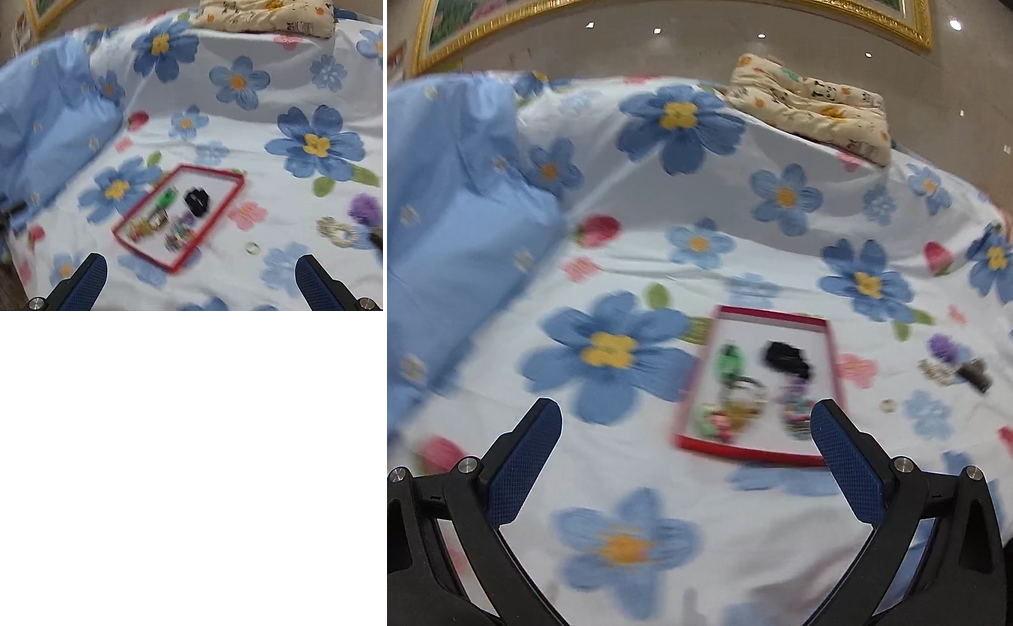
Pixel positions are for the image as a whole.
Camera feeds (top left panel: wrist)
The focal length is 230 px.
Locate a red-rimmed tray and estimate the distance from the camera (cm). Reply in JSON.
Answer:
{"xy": [213, 210], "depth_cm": 50.1}

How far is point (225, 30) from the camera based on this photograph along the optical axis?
627mm

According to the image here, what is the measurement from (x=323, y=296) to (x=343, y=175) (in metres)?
0.501

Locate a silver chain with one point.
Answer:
(338, 230)

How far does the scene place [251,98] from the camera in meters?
0.653

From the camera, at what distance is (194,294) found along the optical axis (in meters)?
0.321

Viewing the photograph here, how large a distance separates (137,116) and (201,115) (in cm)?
29.0

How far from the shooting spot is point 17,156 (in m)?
0.724

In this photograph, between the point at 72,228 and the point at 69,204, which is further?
the point at 69,204

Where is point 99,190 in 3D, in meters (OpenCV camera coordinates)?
(-0.295, 0.105, 0.681)

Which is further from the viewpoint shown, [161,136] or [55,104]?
[55,104]

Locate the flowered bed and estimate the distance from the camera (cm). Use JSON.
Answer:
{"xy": [269, 122], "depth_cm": 65.7}

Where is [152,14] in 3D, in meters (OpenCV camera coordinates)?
(-0.177, -0.646, 0.883)

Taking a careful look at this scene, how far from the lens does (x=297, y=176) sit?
19.70 inches

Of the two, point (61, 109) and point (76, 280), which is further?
point (61, 109)

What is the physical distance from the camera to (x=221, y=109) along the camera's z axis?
715 mm

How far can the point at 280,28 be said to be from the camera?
55.4 centimetres

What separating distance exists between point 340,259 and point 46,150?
3.117 feet

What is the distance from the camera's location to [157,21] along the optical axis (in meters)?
0.765

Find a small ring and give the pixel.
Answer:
(253, 248)

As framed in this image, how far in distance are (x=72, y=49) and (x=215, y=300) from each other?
3.796ft
